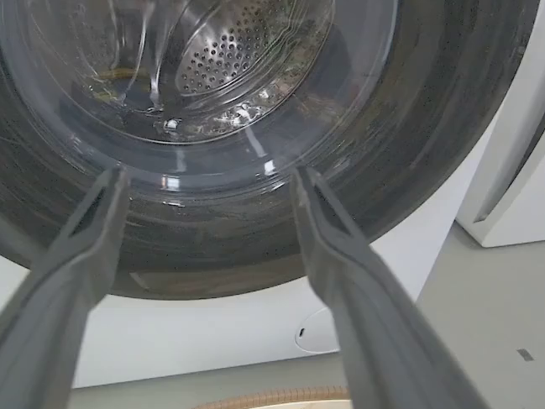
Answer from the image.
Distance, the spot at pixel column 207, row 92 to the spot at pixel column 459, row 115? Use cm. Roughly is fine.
22 cm
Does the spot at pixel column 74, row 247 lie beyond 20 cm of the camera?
no
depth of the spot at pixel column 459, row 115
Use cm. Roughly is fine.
36 cm
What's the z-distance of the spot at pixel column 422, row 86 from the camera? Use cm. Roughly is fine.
35 cm
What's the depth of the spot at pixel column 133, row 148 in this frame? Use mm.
368 mm
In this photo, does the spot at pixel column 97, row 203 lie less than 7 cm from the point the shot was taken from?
no
